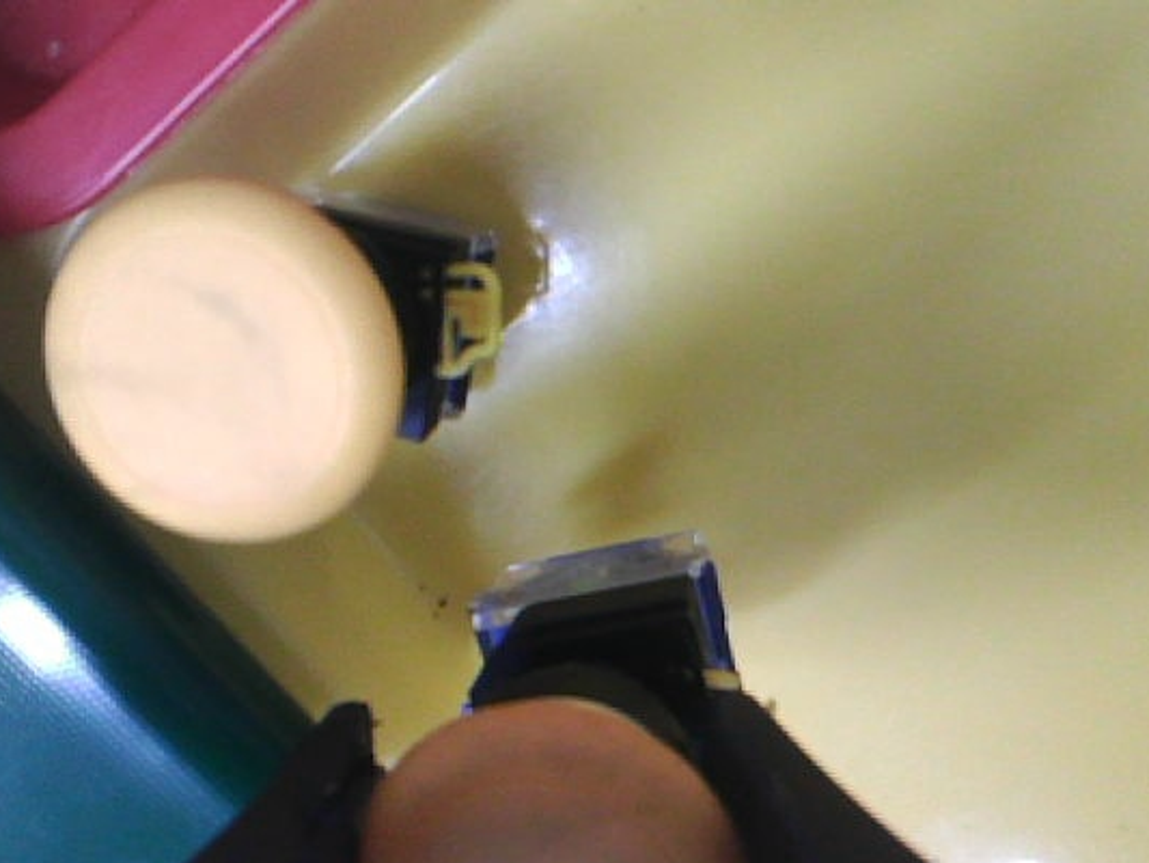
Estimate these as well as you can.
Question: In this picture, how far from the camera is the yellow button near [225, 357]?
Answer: ~113 mm.

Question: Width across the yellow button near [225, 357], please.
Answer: ~39 mm.

